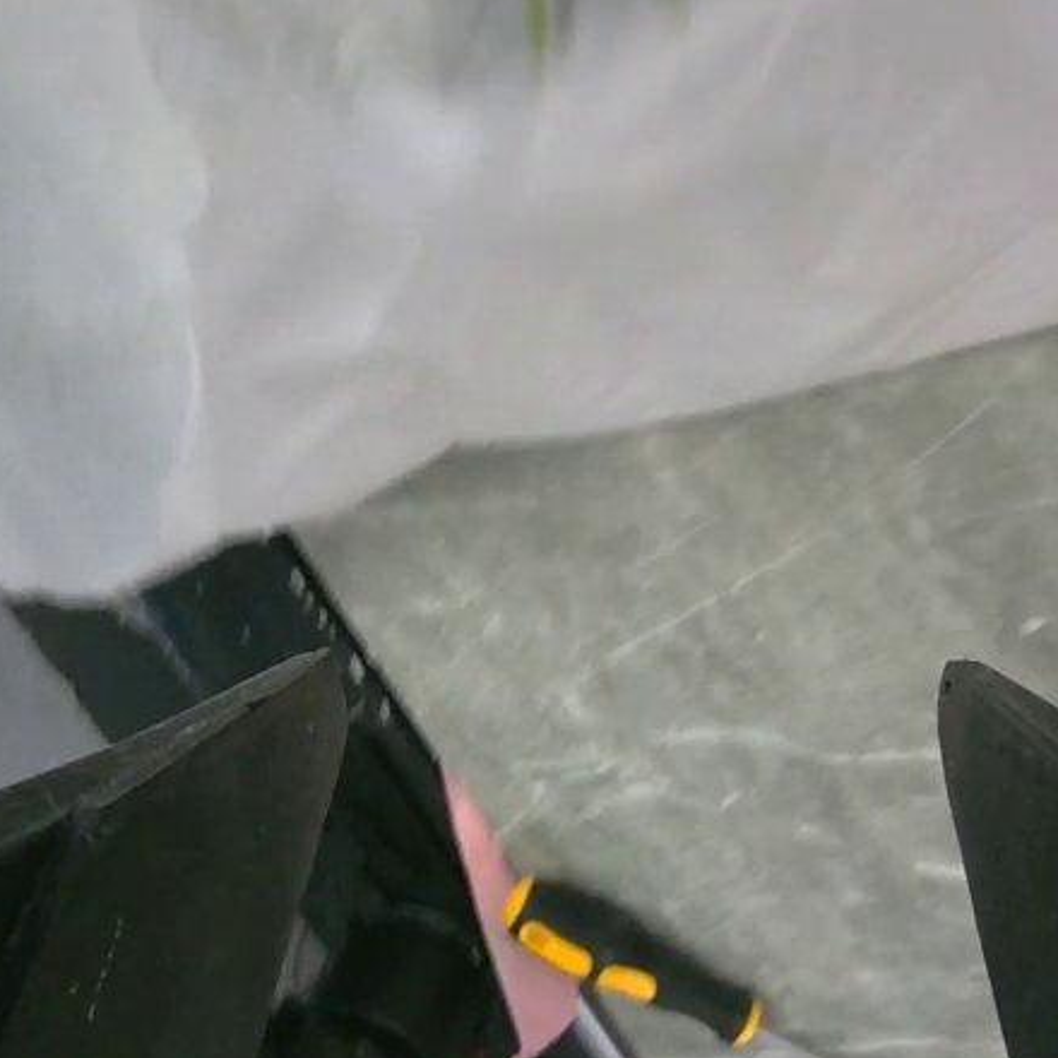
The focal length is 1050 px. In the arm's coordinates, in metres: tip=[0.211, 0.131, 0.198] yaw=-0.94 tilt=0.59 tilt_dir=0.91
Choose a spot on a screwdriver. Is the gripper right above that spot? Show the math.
Screwdriver: at (561, 919)
Going straight down, the gripper lands at: (769, 426)
Error right in the picture: about -0.068 m
Error up in the picture: about -0.178 m
Picture right, in the arm's axes = (cos(yaw), sin(yaw)) = (cos(-0.94), sin(-0.94)) = (0.590, -0.808)
Picture up, in the arm's axes = (-sin(yaw), cos(yaw)) = (0.808, 0.590)
Move = error right * picture right + error up * picture up = -0.068 * (0.590, -0.808) + (-0.178) * (0.808, 0.590) = (-0.184, -0.050) m
Target = tip + move = (0.211, 0.131) + (-0.184, -0.050) = (0.027, 0.081) m
Distance to move = sqrt((-0.184)^2 + (-0.050)^2) = 0.191 m
Lined up (within 0.02 m)? 0.191 >= 0.02, so no
